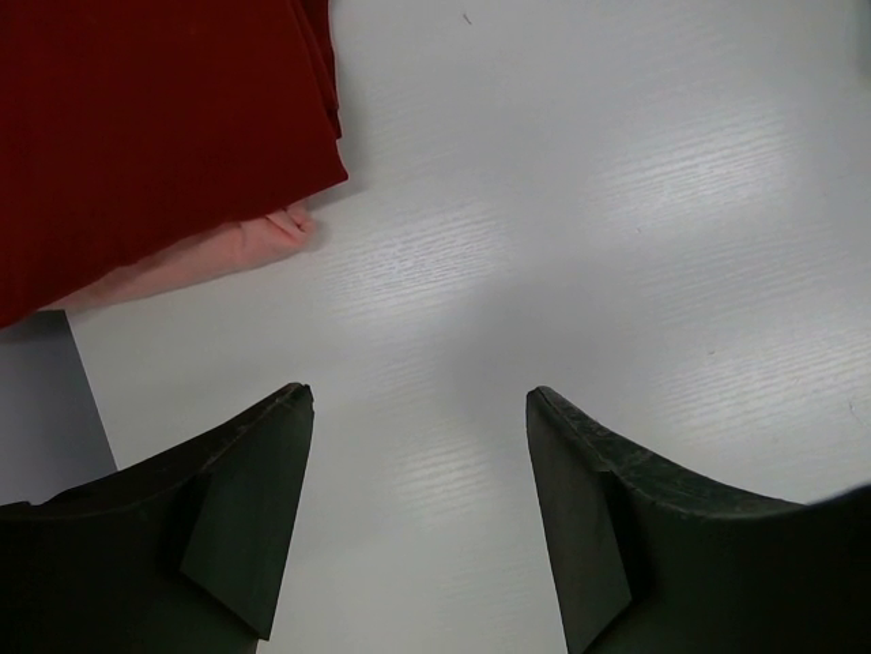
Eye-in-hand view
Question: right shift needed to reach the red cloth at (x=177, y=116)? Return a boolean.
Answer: false

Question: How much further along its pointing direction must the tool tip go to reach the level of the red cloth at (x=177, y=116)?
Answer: 152 mm

